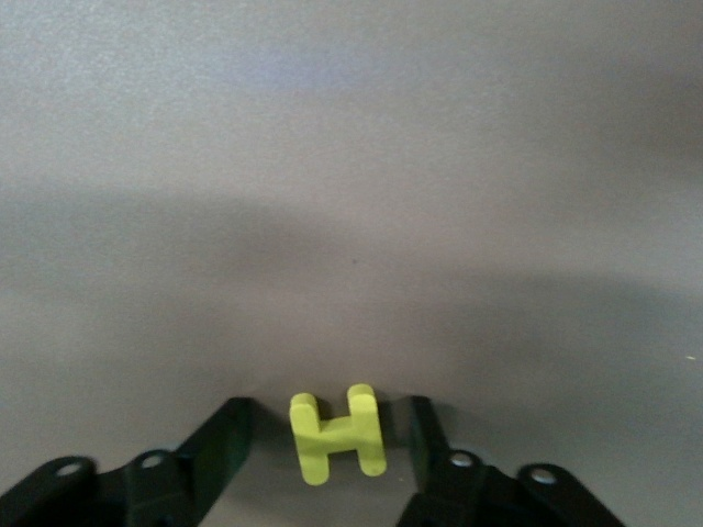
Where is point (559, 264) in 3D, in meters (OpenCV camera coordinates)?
(0.068, -0.001, 0.142)

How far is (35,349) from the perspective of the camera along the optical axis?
142 mm

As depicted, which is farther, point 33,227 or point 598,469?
point 598,469

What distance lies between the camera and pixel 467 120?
131 mm

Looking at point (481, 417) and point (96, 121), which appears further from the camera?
point (481, 417)

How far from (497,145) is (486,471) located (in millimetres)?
96

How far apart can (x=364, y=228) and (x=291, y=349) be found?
48 mm

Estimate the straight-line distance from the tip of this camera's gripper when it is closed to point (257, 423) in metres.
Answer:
0.03

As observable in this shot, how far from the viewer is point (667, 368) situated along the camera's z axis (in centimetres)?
15.1

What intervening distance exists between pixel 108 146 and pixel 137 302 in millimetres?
50

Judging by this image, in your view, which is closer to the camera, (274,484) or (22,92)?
(22,92)

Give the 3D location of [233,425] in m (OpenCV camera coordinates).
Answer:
(-0.039, 0.050, 0.135)

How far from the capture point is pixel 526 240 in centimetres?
14.0

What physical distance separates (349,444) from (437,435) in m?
0.03

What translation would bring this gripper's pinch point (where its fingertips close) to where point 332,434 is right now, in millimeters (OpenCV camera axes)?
(3, -6, -22)

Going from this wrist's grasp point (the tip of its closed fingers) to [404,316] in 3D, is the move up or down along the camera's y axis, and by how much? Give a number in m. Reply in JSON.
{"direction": "up", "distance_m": 0.046}

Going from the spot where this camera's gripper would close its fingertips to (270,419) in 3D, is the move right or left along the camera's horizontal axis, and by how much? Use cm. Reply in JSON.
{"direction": "left", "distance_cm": 1.9}

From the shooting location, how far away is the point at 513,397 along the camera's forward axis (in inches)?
5.96

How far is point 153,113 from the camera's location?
0.13 meters

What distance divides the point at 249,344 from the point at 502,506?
3.49 inches

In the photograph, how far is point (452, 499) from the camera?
0.314 ft

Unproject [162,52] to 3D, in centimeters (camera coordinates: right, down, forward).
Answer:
(-5.7, -6.4, 12.5)

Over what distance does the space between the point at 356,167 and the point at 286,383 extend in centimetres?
7.7

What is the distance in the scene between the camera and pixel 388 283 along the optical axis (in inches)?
5.56

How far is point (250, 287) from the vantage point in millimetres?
140
